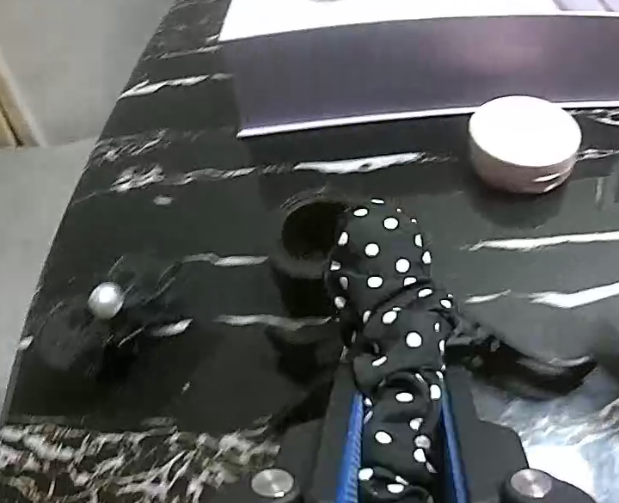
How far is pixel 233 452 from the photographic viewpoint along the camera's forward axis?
0.172 metres

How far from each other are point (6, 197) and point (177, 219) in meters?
0.645

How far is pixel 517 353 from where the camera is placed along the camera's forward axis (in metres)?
0.170

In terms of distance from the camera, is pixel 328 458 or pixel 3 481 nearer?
pixel 328 458

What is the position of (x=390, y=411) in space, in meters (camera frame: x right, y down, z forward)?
(0.016, 0.032, 0.103)

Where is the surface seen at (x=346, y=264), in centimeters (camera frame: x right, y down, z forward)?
(0.9, 0.3, 12.9)

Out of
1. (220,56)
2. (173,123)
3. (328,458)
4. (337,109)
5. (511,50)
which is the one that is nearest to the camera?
(328,458)

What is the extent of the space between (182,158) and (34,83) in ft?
2.280

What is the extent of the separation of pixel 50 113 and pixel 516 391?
90.4 cm

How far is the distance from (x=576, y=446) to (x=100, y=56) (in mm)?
823

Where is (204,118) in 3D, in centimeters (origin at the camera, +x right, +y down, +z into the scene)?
(-6.2, -7.6, 29.6)

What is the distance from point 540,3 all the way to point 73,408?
0.384 m

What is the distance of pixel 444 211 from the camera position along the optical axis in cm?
22.3

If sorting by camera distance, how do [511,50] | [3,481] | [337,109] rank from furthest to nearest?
[337,109], [511,50], [3,481]

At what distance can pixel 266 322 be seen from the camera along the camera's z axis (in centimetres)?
20.4

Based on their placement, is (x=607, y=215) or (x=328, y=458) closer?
(x=328, y=458)

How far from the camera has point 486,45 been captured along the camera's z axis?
231 millimetres

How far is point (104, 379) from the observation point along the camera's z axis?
20.0 centimetres

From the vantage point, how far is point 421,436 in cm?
10.0

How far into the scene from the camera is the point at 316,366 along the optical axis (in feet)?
0.618

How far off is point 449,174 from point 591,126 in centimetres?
8.8

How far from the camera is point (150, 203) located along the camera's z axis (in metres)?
0.259
